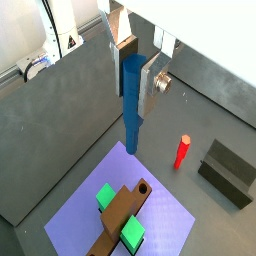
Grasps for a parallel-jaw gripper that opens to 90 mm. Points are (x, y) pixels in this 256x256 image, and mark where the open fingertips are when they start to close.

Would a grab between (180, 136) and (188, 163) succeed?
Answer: Yes

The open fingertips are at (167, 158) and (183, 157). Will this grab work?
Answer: No

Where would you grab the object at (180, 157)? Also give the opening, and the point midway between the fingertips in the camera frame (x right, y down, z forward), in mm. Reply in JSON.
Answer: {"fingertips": [[174, 144], [190, 154]], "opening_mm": 43, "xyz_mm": [146, 38, 398]}

